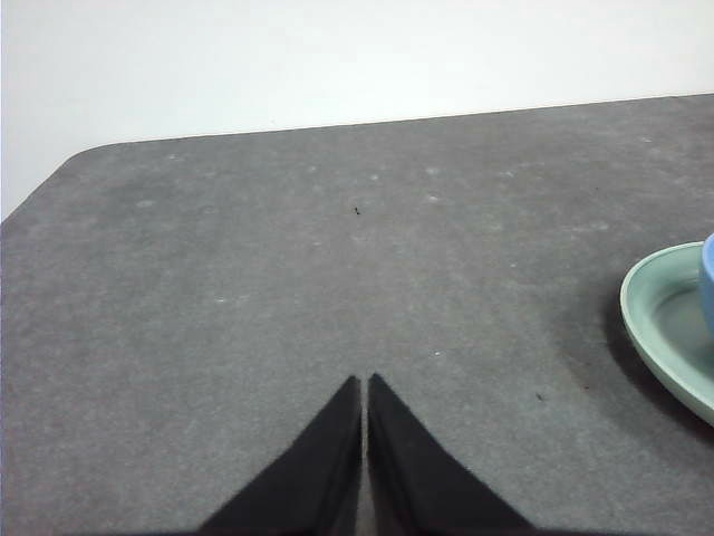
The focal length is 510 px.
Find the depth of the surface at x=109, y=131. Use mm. 659 millimeters
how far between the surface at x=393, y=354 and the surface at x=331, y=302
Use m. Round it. 0.07 meters
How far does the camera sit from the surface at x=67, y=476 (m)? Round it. 0.24 meters
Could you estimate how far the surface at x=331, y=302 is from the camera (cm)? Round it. 36 centimeters
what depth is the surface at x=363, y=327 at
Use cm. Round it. 33 centimeters
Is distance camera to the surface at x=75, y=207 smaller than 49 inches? yes
